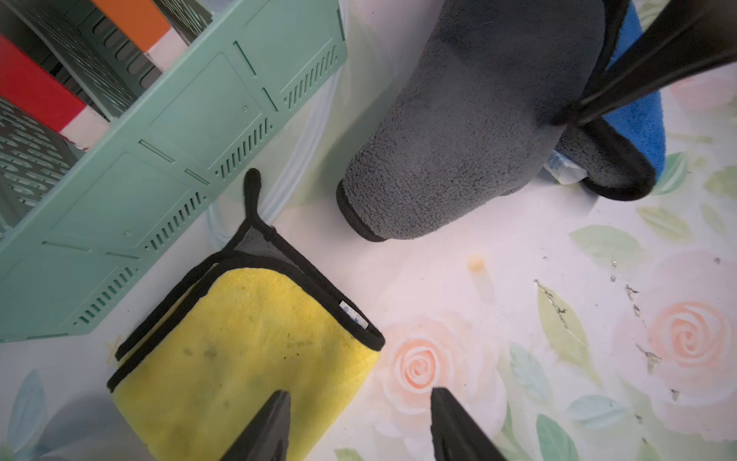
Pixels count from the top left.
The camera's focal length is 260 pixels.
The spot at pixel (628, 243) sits 7.1 inches from the camera.
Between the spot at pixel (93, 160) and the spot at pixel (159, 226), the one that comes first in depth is the spot at pixel (93, 160).
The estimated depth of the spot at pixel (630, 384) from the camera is 6.6 inches.
